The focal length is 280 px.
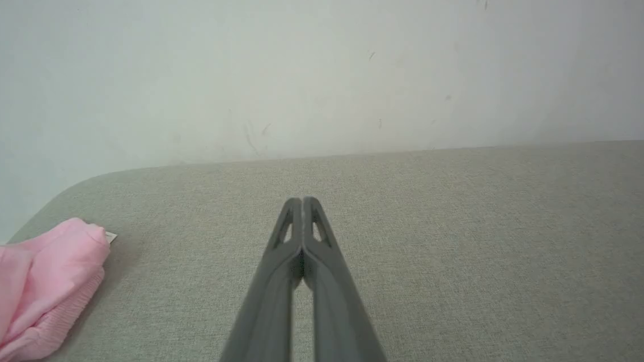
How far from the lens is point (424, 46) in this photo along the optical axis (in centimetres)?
47.3

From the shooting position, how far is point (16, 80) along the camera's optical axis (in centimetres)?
45.2

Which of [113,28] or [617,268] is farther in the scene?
[113,28]

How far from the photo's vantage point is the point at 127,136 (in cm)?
54.0

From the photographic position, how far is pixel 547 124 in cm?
58.3

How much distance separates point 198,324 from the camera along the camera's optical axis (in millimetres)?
218

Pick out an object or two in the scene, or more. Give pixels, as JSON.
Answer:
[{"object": "gathered band", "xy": [67, 311]}]

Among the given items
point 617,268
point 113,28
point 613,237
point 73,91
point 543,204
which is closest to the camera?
point 617,268

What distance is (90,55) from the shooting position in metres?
0.441

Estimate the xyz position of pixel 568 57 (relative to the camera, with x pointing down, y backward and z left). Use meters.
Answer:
(-0.225, -0.498, -0.451)

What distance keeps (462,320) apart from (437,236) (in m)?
0.082

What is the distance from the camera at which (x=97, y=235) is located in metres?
0.232

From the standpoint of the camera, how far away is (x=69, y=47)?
1.411ft

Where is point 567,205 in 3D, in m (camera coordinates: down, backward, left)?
(0.028, -0.318, -0.275)

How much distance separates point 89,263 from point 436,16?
21.77 inches

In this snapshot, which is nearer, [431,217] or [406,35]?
[431,217]

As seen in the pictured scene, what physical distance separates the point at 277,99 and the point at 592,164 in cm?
50.0

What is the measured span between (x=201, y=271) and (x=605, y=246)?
1.248 feet
